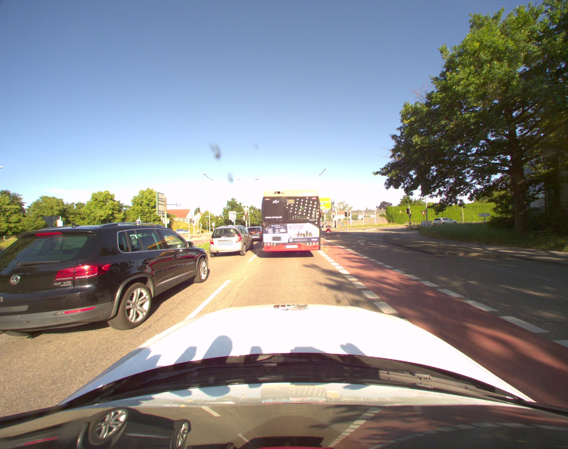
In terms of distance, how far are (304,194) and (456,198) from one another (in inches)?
558

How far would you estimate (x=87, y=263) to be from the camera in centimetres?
287

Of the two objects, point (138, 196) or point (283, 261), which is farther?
point (138, 196)

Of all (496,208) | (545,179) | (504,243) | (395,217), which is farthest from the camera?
(395,217)

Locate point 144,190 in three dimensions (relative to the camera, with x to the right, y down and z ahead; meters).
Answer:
(-38.35, -8.66, 56.66)

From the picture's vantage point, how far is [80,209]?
5298cm

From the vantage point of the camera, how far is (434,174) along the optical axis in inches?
616

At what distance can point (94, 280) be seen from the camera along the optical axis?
288 cm

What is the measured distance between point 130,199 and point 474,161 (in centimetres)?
6665

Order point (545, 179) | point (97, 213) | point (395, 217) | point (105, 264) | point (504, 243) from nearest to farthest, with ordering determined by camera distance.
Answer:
point (105, 264) < point (504, 243) < point (545, 179) < point (97, 213) < point (395, 217)

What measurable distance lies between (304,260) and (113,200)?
70404 mm

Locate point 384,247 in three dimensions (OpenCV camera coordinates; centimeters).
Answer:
(584, 147, 1287)

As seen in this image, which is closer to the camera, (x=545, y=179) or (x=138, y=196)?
(x=545, y=179)

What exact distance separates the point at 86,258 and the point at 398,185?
15158 millimetres

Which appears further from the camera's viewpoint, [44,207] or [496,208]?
[44,207]

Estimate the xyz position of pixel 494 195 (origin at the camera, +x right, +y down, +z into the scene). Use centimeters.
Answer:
(1447, -189, 1488)

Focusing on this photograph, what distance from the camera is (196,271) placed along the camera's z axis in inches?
223

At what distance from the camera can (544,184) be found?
14.8 m

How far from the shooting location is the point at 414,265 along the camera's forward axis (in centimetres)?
760

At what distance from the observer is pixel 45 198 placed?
5522 centimetres

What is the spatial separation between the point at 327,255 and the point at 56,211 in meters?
74.8

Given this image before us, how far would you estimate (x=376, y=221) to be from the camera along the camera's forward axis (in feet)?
214

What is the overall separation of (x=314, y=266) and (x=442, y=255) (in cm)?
640
